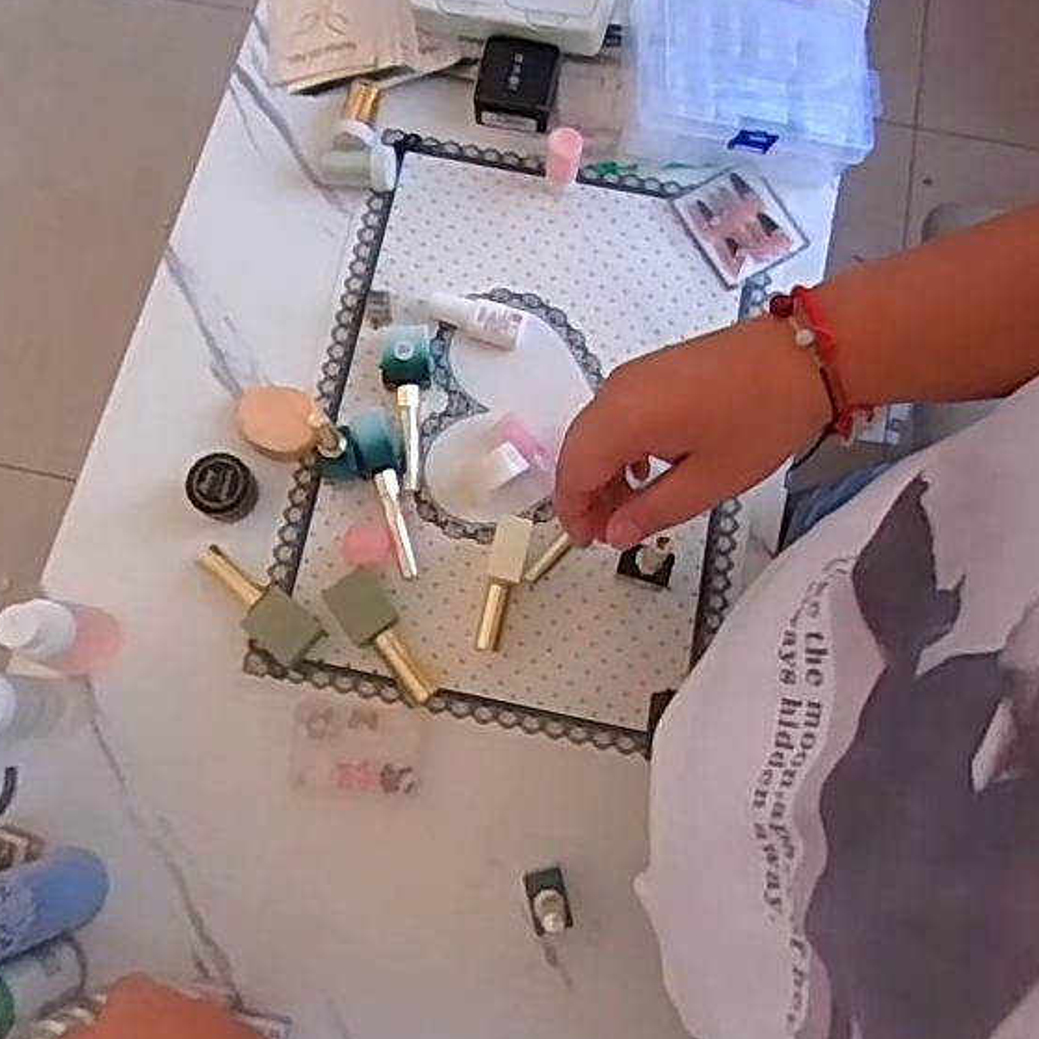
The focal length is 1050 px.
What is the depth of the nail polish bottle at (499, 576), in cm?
64.6
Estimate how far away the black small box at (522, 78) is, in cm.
74.4
